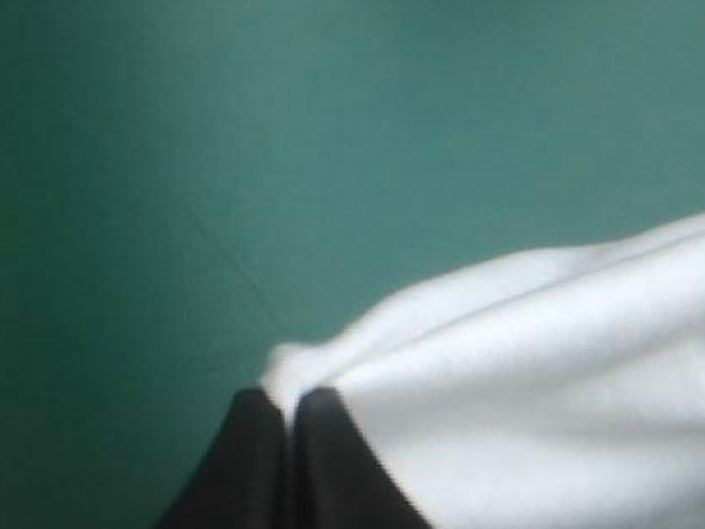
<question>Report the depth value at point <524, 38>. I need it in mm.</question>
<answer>approx. 498 millimetres</answer>
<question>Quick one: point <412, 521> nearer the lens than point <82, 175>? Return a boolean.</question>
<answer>true</answer>
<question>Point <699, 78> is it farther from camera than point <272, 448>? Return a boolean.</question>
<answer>true</answer>
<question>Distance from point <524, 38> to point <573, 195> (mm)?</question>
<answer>approx. 101 millimetres</answer>
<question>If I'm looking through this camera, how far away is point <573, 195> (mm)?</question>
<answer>approx. 470 millimetres</answer>
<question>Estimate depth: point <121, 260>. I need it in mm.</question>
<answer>approx. 426 millimetres</answer>
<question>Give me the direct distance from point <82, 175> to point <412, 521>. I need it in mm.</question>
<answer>approx. 390 millimetres</answer>
